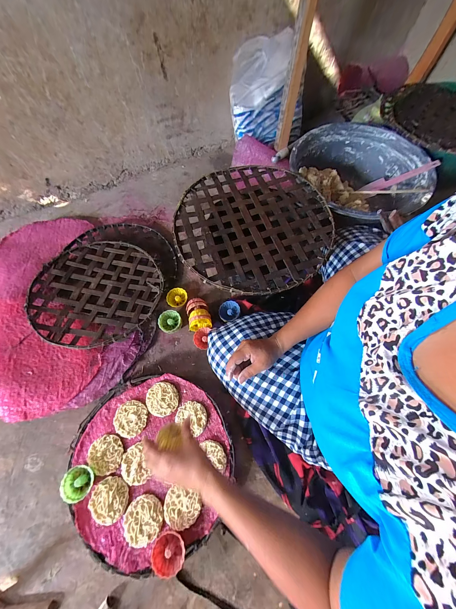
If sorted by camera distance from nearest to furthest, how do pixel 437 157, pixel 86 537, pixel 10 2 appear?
pixel 86 537
pixel 10 2
pixel 437 157

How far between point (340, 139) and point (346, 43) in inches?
15.55

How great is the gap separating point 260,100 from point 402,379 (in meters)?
0.95

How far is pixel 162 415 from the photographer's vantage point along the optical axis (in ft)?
1.67

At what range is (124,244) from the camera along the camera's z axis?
711 millimetres

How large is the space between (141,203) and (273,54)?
2.048ft

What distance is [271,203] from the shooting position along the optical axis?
0.54 meters

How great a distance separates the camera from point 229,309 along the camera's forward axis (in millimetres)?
626

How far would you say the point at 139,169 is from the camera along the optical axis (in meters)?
0.87

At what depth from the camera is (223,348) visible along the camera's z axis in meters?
0.48

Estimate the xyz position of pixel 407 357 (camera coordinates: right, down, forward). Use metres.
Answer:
(0.175, 0.052, 0.208)

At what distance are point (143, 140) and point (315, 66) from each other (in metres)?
0.70

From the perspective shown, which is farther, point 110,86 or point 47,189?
point 47,189

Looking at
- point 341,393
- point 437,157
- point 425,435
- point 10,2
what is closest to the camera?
point 425,435

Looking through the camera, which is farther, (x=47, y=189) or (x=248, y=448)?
(x=47, y=189)

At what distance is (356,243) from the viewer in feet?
1.75

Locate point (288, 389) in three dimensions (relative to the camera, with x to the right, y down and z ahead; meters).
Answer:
(0.119, 0.170, 0.425)

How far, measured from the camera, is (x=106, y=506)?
0.44 m

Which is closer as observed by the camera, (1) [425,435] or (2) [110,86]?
(1) [425,435]

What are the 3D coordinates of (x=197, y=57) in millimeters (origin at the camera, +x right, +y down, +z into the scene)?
(-94, -759, 656)

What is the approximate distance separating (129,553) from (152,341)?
433 millimetres

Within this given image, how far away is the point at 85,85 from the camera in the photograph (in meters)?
0.63
